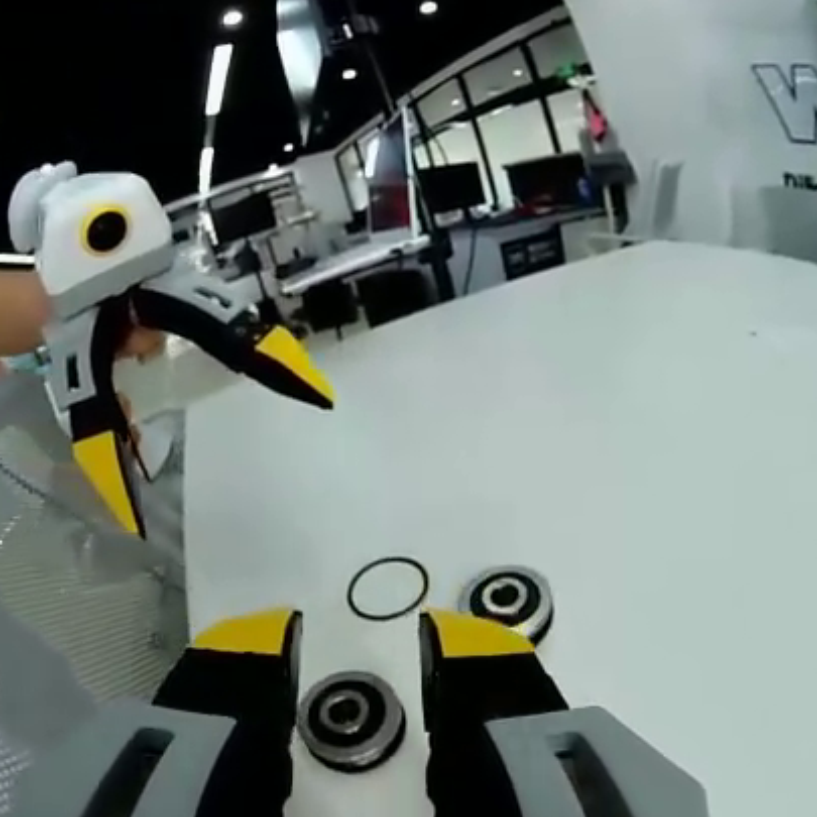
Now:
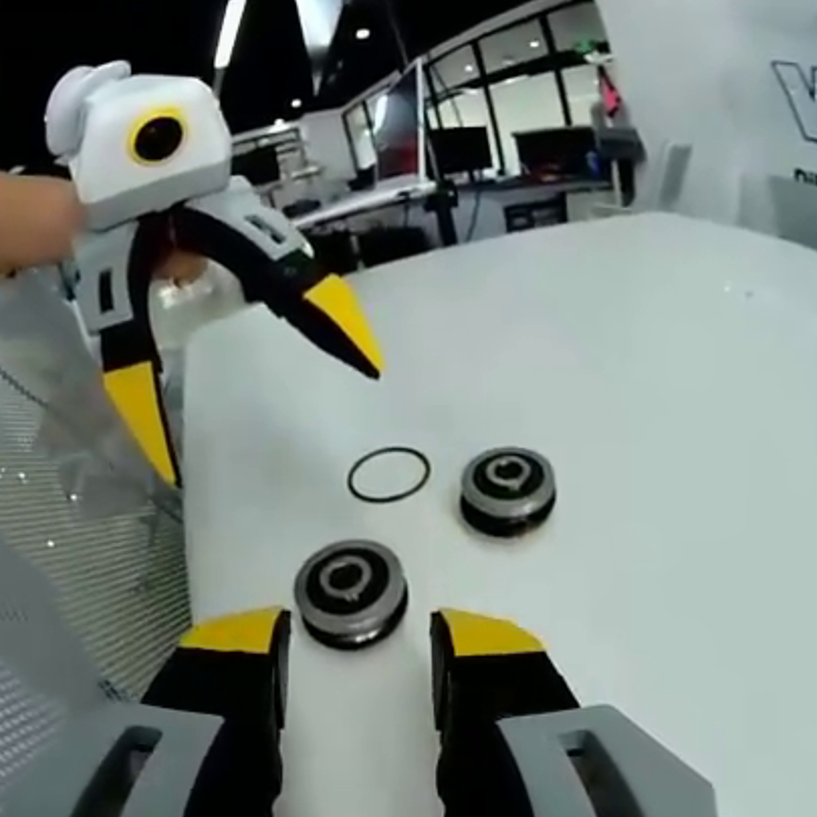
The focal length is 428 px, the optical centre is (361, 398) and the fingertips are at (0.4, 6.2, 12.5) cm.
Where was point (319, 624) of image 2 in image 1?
[323, 754]
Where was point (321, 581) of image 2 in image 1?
[322, 716]
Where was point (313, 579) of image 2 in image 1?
[314, 713]
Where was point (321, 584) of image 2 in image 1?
[322, 718]
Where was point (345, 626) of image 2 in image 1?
[348, 756]
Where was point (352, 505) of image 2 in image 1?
[352, 623]
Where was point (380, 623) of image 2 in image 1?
[380, 750]
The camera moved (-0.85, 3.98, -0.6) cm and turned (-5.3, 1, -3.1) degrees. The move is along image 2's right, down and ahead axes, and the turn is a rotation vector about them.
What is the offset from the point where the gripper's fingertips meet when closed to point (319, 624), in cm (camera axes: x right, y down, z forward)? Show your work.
Same point in image 1: (323, 754)
Lens distortion: too large to triangulate
Estimated depth ≈ 13.4 cm
Right of the camera ≈ -1.4 cm
Down from the camera ≈ 7.9 cm
Offset = (right, down, depth) − fingertips = (-1.4, 7.9, 13.4) − (0.4, 6.2, 12.5) = (-1.8, 1.7, 0.9) cm
Between the fingers? maybe
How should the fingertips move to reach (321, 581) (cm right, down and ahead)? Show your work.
Same point in image 1: (322, 716)
Lens distortion: too large to triangulate
Estimated depth ≈ 14.8 cm
Right of the camera ≈ -1.5 cm
Down from the camera ≈ 6.8 cm
Offset = (right, down, depth) − fingertips = (-1.5, 6.8, 14.8) − (0.4, 6.2, 12.5) = (-1.9, 0.6, 2.3) cm
Between the fingers? no
